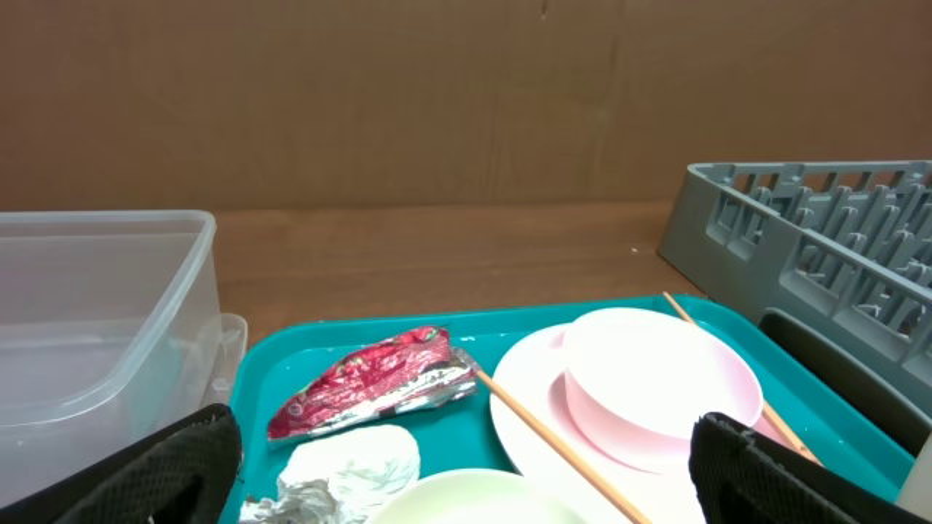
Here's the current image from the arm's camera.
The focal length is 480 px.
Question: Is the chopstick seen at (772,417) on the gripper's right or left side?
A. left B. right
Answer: B.

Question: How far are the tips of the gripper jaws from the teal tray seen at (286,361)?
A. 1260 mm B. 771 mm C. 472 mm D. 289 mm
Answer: D.

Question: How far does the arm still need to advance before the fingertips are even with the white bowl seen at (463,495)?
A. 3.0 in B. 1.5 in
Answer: A.

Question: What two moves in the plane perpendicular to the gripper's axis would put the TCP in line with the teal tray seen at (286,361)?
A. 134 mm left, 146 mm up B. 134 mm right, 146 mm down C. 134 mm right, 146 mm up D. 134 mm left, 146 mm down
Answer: D.

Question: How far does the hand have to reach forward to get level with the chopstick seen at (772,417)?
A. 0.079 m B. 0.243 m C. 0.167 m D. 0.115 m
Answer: C.

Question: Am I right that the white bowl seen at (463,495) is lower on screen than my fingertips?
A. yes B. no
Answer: A.

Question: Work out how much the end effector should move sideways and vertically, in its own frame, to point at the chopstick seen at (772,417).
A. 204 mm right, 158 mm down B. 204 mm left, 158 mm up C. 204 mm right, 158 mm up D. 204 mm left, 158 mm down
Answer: A.

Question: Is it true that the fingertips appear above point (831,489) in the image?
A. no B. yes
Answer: B.

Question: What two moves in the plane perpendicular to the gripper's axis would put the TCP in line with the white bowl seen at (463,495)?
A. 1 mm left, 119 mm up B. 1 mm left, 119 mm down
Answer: B.

